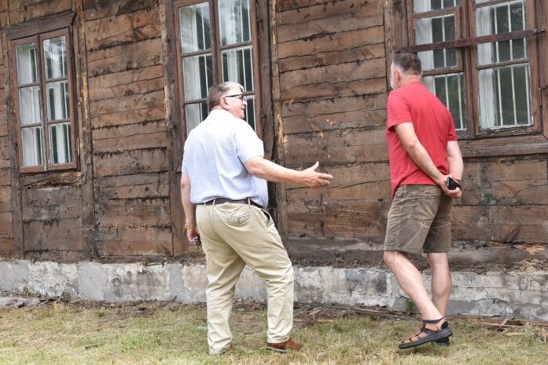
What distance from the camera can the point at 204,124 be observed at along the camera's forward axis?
4.96m

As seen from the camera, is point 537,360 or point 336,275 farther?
point 336,275

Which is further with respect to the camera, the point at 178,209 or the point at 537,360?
the point at 178,209

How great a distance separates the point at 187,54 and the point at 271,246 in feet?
11.3

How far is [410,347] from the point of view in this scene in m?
4.64

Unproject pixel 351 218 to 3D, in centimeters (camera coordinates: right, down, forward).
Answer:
(69, 32, 661)

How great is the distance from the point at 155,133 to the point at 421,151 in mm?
3905

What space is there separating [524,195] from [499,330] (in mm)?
1089

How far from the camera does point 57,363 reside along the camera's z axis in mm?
5154

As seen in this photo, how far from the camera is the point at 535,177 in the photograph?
223 inches

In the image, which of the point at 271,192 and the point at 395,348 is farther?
the point at 271,192

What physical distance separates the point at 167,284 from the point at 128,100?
6.79ft

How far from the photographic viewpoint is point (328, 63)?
21.9 feet

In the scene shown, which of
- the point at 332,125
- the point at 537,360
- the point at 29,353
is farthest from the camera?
the point at 332,125

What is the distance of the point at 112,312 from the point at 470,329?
3.64m

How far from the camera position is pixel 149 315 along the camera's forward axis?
7072 mm

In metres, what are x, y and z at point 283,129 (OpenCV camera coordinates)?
(0.09, -0.50, 6.97)

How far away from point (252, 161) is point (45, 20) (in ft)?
16.9

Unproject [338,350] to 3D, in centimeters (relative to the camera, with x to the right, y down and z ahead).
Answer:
(42, 111, 487)

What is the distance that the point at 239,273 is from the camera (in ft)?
16.8

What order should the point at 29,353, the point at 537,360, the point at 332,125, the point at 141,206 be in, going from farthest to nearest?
1. the point at 141,206
2. the point at 332,125
3. the point at 29,353
4. the point at 537,360

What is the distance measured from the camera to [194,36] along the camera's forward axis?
301 inches

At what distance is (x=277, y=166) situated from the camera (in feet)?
15.3
